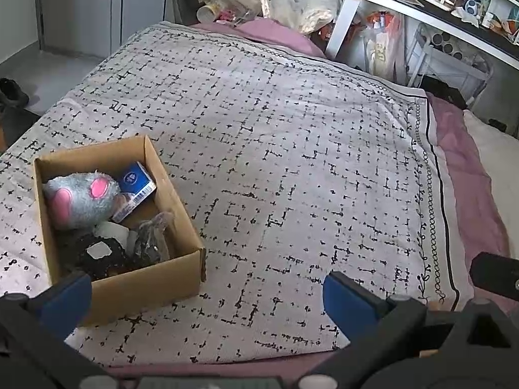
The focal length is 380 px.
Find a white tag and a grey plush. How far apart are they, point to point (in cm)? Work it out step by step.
White tag: pixel (99, 253), depth ~ 38.9 cm
Grey plush: pixel (81, 197), depth ~ 40.5 cm
Difference across the image ~ 6.5 cm
Depth difference = 40.5 - 38.9 = 1.6 cm
Total distance = sqrt(difference across the image**2 + depth difference**2) = sqrt(6.5**2 + 1.6**2) = 6.7 cm
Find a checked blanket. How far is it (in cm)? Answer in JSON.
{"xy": [263, 163], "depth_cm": 58.4}
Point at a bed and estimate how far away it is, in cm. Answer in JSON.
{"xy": [469, 197], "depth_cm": 57.8}
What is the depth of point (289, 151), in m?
0.610
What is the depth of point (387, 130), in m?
0.703
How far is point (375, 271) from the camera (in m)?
0.455
